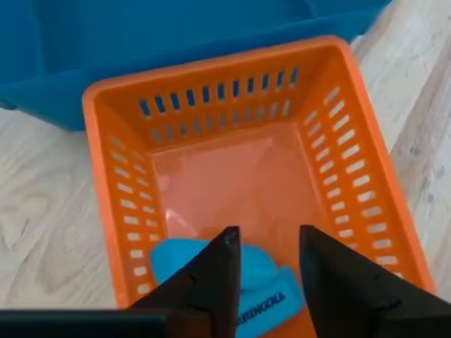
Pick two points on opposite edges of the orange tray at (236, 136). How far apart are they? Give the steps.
Physical size ≈ 11.3 cm
Opposite edges: (102, 216), (391, 161)
Size in pixels = √((391 - 102)² + (216 - 161)²) = 294 px
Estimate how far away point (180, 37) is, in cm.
20.5
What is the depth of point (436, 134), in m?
0.20
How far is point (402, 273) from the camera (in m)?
0.14
